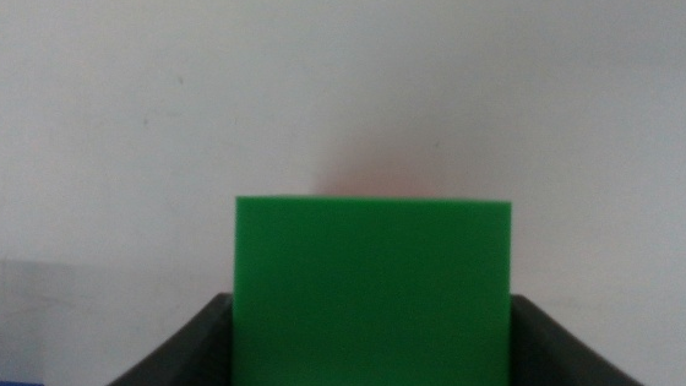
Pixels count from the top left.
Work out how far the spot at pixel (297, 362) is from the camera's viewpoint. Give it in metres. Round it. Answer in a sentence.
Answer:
I'd estimate 0.11 m.
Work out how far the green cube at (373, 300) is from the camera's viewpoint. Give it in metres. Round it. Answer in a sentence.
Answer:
I'd estimate 0.11 m.
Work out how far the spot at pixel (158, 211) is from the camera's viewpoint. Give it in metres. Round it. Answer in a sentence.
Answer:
I'd estimate 0.21 m.
